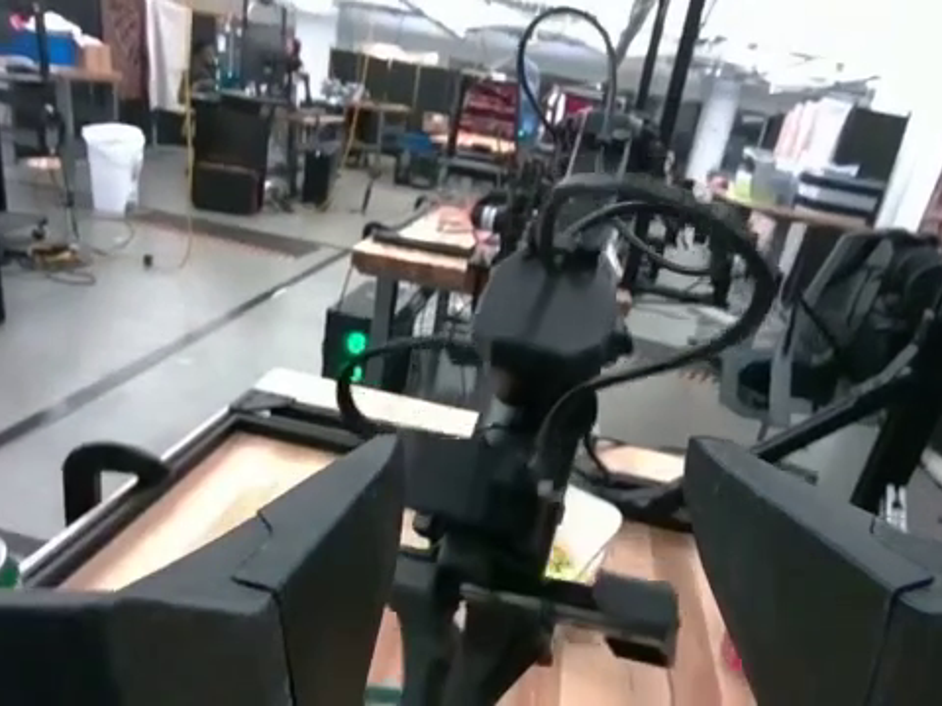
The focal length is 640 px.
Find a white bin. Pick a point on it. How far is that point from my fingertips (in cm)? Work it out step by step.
Where the fingertips would meet: pixel (553, 469), depth ~ 11.0 cm
White bin: pixel (112, 138), depth ~ 474.4 cm
Forward = object depth - fingertip depth = 474.4 - 11.0 = 463.4 cm
Right of the fingertips ~ -288.3 cm
Down from the fingertips ~ -167.8 cm
Distance = sqrt(forward**2 + right**2 + down**2) = sqrt(463.4**2 + (-288.3)**2 + (-167.8)**2) = 571.0 cm
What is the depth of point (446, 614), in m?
0.283
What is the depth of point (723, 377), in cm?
225.5
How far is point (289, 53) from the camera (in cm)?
513.3
